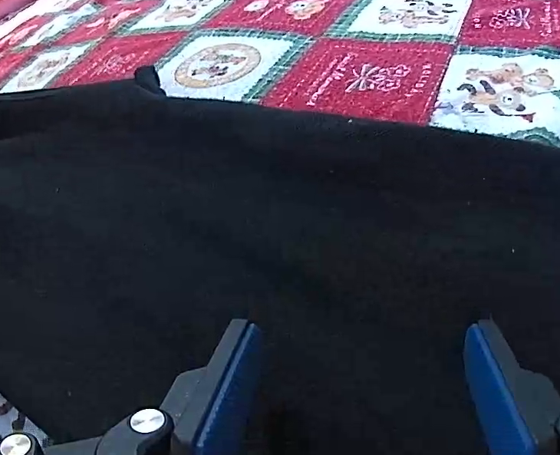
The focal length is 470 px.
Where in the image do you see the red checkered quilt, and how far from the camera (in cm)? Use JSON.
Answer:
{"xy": [508, 22], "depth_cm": 25.4}

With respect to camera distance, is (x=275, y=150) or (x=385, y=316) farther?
(x=275, y=150)

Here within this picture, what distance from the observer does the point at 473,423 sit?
0.106 meters

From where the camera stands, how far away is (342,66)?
0.249 metres

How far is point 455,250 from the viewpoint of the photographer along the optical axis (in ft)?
0.459

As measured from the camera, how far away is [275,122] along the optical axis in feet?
0.633

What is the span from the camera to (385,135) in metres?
0.174

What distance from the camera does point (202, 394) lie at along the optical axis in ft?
0.294

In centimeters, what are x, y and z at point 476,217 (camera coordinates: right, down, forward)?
(6.4, -0.3, 14.5)

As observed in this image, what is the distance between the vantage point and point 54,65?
35.9 centimetres

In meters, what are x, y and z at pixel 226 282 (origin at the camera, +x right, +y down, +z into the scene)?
(-0.018, 0.018, 0.157)

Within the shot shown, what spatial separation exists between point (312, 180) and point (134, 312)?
8.1cm

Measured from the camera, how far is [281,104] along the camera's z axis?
233 millimetres

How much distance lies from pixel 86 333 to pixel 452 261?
0.129 meters

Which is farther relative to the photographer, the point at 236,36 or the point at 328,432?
the point at 236,36

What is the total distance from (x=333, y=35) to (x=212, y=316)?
8.07 inches

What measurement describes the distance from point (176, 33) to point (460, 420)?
31.8cm

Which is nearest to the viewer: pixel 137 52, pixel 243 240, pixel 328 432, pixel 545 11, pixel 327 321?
pixel 328 432
